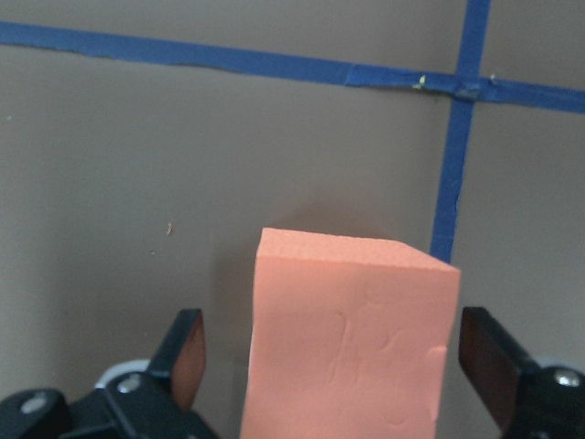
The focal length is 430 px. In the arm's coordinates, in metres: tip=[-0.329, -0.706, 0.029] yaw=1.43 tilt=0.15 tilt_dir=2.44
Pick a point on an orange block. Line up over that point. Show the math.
Orange block: pixel (354, 313)
Spot straight below the gripper: (330, 321)
Error right in the picture ≈ 0.003 m
Error up in the picture ≈ 0.014 m
Picture right, in the arm's axes = (cos(yaw), sin(yaw)) = (cos(1.43), sin(1.43)) = (0.140, 0.990)
Picture up, in the arm's axes = (-sin(yaw), cos(yaw)) = (-0.990, 0.140)
Move = error right · picture right + error up · picture up = 0.003 · (0.140, 0.990) + 0.014 · (-0.990, 0.140) = (-0.013, 0.005) m
New position = tip + move = (-0.329, -0.706) + (-0.013, 0.005) = (-0.342, -0.701) m
Length of the move = √((-0.013)² + 0.005²) = 0.014 m
Lined up before moving (within 0.02 m)? 0.014 < 0.02, so yes
